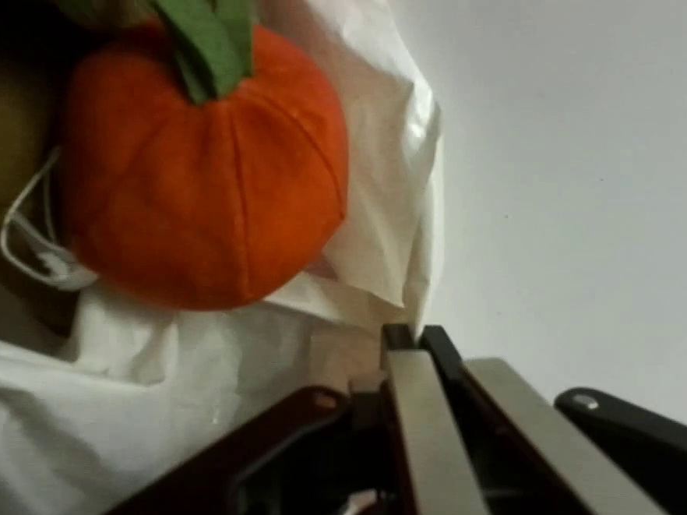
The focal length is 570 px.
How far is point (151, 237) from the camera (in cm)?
13.7
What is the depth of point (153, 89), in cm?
13.0
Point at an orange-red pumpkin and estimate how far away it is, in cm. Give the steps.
Position in the image: (202, 184)
Opposite edges: (59, 166), (347, 168)
Apparent size = sqrt((347 - 59)^2 + (168 - 166)^2) = 288 px
True size: about 7.2 cm
Distance = focal length * true size / apparent size = 570 * 7.2 / 288 = 14.2 cm
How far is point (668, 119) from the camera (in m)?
0.165
